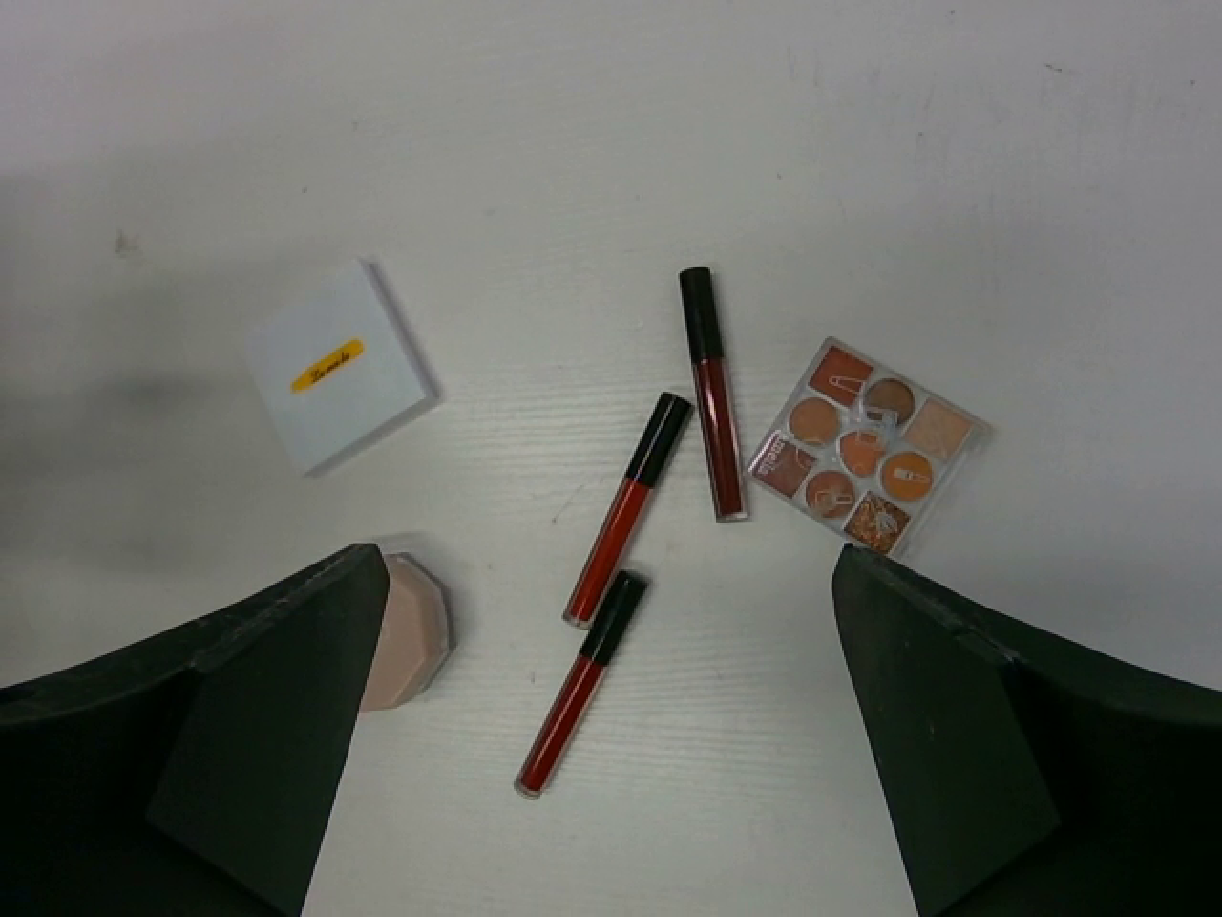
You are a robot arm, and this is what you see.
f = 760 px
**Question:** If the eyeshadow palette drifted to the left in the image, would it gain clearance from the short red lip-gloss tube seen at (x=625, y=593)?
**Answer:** No.

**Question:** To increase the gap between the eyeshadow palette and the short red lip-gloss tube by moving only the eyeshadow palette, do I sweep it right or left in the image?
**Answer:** Right.

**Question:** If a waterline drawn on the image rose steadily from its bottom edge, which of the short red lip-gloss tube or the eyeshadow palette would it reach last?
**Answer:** The eyeshadow palette.

